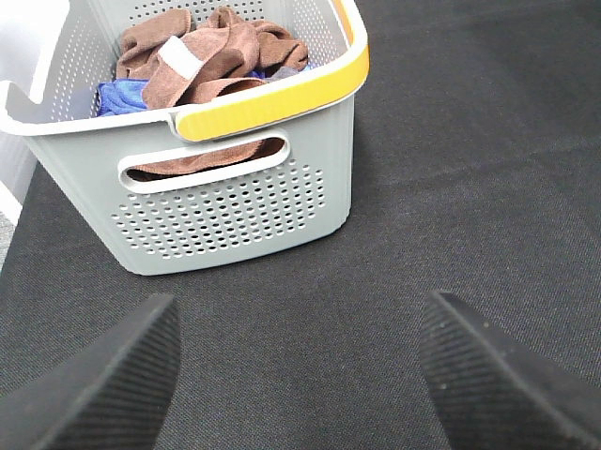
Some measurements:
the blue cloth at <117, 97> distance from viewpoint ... 49.5 cm
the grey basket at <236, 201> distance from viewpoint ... 37.6 cm
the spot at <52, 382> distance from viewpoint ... 7.6 cm
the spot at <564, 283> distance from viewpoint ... 39.6 cm
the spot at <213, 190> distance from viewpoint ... 36.3 cm
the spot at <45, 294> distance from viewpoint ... 44.0 cm
